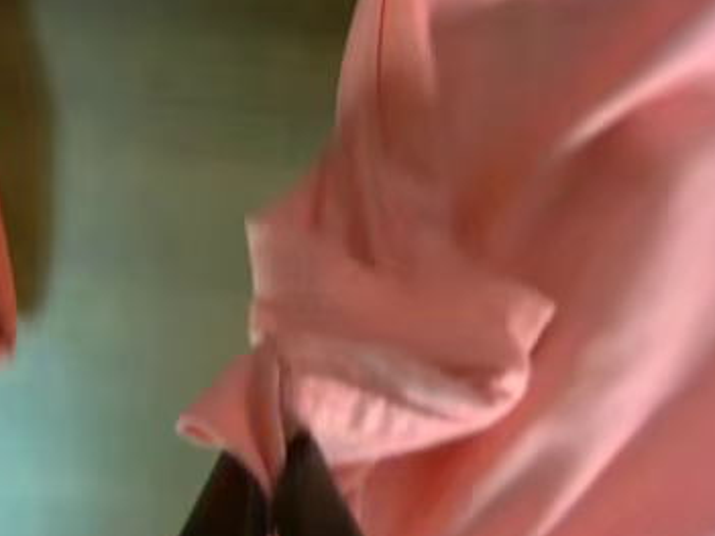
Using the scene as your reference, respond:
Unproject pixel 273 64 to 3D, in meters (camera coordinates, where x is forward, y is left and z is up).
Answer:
(0.169, 0.022, 0.053)

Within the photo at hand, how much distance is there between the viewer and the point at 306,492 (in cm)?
7.5

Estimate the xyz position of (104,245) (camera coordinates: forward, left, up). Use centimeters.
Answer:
(19.9, 7.9, 0.7)

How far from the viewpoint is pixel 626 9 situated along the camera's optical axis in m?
0.16

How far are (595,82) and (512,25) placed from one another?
2.4cm

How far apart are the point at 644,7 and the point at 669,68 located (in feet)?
0.05

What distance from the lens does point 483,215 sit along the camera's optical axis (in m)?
0.18

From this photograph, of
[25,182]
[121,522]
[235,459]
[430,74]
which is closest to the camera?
[235,459]

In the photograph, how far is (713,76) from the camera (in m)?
0.17

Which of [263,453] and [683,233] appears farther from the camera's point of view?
[683,233]

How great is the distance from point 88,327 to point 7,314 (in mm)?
27

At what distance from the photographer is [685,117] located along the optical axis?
0.17 metres

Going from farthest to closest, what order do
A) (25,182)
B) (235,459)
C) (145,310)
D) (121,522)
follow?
1. (121,522)
2. (145,310)
3. (25,182)
4. (235,459)

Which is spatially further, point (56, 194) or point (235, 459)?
point (56, 194)

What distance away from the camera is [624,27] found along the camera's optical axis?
15.9 cm

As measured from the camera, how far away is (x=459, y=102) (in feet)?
0.56

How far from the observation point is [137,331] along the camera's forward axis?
219mm

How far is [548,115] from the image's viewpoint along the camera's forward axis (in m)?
0.17

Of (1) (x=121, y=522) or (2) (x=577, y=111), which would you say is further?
(1) (x=121, y=522)

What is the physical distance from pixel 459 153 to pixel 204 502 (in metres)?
0.12

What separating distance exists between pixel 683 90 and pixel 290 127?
0.320ft

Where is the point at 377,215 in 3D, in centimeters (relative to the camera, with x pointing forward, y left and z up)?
(16.5, -0.4, 1.3)

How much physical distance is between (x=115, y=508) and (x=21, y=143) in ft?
0.56
